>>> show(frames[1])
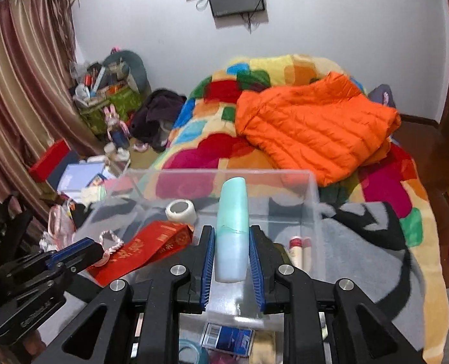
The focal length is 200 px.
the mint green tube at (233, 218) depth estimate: 12 centimetres
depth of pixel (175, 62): 148 centimetres
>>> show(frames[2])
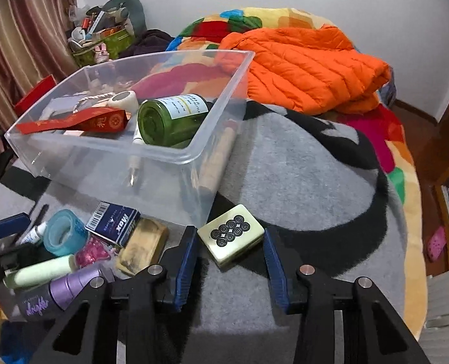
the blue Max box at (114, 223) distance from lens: 12 centimetres
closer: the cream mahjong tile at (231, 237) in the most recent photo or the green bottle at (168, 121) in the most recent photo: the cream mahjong tile
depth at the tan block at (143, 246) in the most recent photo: 11 centimetres
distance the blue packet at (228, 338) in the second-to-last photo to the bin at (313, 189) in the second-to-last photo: 17 centimetres
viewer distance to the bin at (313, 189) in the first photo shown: 19 centimetres
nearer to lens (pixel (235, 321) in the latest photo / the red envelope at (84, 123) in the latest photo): pixel (235, 321) in the latest photo
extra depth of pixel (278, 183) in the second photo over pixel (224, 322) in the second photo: 6 centimetres
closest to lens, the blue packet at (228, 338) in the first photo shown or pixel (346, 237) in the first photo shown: the blue packet at (228, 338) in the first photo shown
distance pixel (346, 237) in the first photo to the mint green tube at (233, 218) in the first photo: 16 centimetres
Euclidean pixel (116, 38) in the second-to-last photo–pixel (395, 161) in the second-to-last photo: 220 centimetres
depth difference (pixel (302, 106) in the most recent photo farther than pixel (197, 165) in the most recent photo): 25 centimetres
